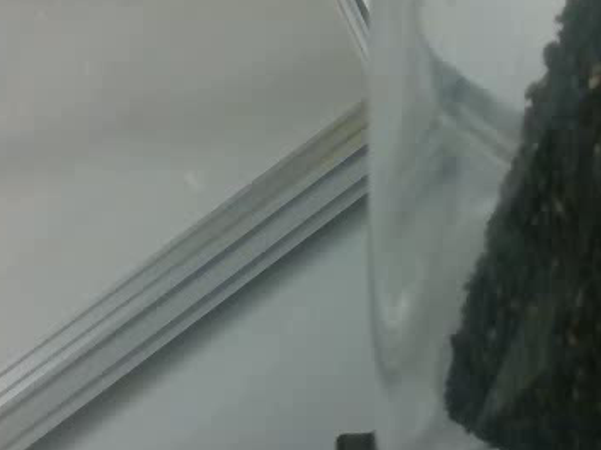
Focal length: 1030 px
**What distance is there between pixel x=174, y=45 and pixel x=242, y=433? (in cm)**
72.2

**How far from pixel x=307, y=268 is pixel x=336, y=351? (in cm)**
12.2

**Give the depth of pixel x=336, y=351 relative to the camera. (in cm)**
86.9

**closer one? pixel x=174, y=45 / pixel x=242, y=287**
pixel x=242, y=287

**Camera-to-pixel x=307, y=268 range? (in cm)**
96.8

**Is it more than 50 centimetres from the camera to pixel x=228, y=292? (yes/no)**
yes

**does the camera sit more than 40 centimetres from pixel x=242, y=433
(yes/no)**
yes

